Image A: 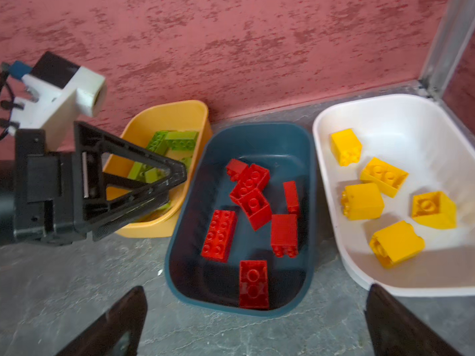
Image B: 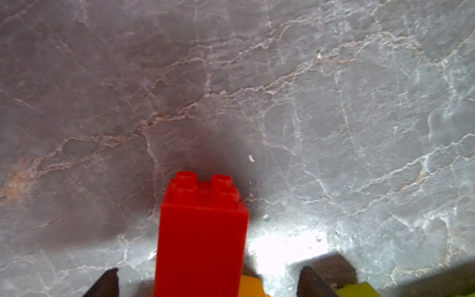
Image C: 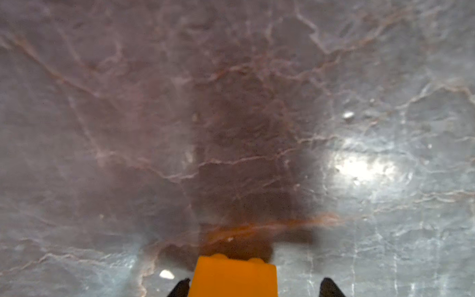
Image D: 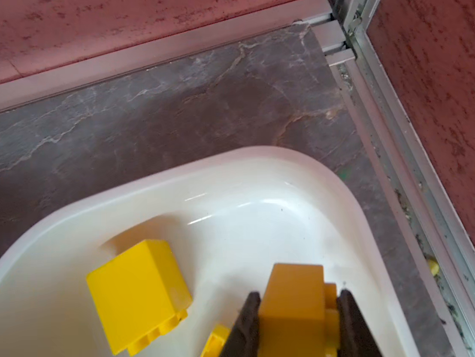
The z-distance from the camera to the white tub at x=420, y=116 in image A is 30 centimeters.
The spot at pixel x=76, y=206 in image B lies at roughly 11 centimeters from the camera.
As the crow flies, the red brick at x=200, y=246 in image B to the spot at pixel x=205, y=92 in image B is 6 centimeters.
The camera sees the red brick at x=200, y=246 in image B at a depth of 9 centimeters.
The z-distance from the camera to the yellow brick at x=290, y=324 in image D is 8 centimeters.
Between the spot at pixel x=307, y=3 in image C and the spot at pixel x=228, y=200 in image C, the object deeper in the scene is the spot at pixel x=228, y=200 in image C.
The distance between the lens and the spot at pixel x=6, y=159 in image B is 10 centimeters.
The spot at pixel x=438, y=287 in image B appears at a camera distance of 15 centimeters.
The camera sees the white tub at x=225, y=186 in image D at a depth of 16 centimeters.
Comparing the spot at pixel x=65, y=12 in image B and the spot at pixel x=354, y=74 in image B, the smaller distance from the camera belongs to the spot at pixel x=65, y=12 in image B.
